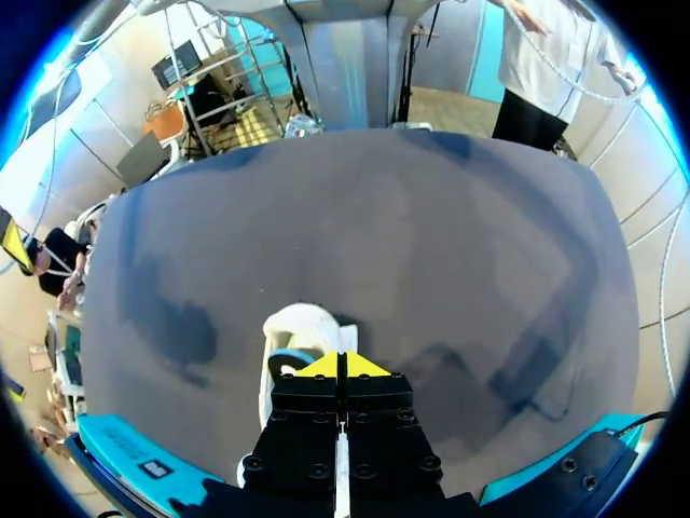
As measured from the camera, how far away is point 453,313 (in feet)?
0.871

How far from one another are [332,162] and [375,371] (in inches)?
14.07

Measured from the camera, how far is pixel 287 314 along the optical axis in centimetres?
19.0

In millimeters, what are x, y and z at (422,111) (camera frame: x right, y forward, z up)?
(644, 1479, 1245)

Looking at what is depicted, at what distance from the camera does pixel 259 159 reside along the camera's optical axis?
395 mm

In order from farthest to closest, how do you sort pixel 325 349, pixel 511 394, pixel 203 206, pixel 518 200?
1. pixel 203 206
2. pixel 518 200
3. pixel 511 394
4. pixel 325 349

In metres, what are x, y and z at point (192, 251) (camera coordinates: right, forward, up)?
(-0.267, 0.341, 0.022)

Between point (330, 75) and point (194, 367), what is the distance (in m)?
0.777

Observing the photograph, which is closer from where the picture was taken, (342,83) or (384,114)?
(342,83)

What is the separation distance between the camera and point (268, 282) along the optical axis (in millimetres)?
306

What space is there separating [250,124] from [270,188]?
1.864 metres

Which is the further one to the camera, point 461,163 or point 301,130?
point 301,130

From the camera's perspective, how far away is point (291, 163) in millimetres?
379

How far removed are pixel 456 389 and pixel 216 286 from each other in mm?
371

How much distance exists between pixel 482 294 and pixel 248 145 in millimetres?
1936

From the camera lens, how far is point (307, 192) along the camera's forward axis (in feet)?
1.150

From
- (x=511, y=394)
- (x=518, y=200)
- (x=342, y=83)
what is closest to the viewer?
(x=511, y=394)

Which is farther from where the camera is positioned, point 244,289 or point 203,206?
point 203,206

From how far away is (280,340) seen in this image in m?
0.189

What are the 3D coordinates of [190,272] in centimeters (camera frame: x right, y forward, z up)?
(-26.2, 32.8, -1.4)

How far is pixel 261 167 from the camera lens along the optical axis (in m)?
0.385

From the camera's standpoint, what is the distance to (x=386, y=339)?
265 mm
